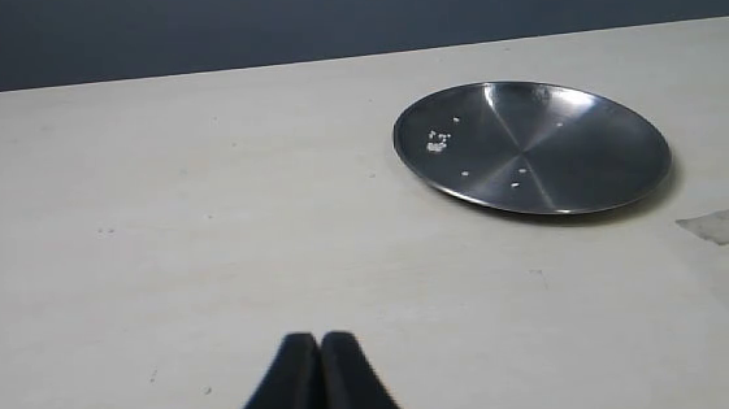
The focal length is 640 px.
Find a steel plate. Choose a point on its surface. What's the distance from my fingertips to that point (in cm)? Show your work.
Where the fingertips would meet: pixel (319, 381), depth ≈ 12.0 cm
Steel plate: pixel (534, 147), depth ≈ 49.7 cm
Ahead = object depth − fingertip depth = 49.7 − 12.0 = 37.7 cm
Right of the fingertips ≈ 17.2 cm
Down from the fingertips ≈ -8.1 cm
Total distance = √(ahead² + right² + down²) = √(37.7² + 17.2² + (-8.1)²) = 42.2 cm
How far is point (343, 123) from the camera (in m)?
0.552
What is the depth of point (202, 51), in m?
0.818
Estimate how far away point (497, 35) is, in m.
0.890
